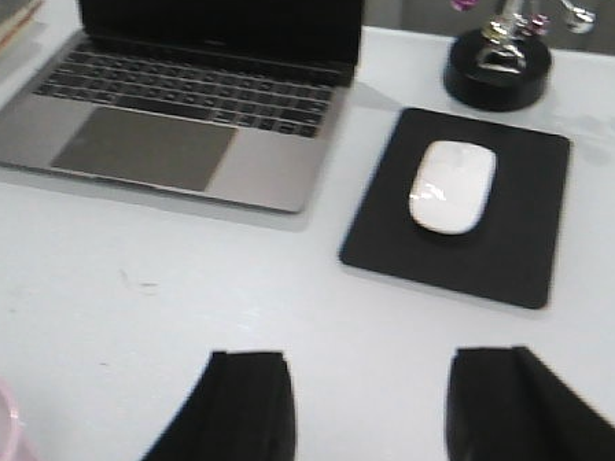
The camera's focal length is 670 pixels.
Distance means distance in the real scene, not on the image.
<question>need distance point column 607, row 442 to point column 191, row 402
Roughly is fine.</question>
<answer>The vector from point column 607, row 442 to point column 191, row 402 has a length of 6 centimetres.</answer>
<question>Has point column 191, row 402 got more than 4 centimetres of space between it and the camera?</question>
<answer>Yep</answer>
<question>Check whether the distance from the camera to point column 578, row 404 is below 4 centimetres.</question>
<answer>Nope</answer>
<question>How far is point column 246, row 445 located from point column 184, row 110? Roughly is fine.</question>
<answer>Between point column 246, row 445 and point column 184, row 110, the distance is 58 centimetres.</answer>
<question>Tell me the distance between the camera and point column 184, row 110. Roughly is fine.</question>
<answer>Measured from the camera, point column 184, row 110 is 64 centimetres away.</answer>
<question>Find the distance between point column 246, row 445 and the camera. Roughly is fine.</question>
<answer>Point column 246, row 445 lies at roughly 9 centimetres from the camera.</answer>
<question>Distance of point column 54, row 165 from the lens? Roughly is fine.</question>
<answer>Relative to the camera, point column 54, row 165 sits at a depth of 59 centimetres.</answer>
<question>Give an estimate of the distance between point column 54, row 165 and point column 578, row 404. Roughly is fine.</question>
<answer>The segment joining point column 54, row 165 and point column 578, row 404 has a length of 57 centimetres.</answer>
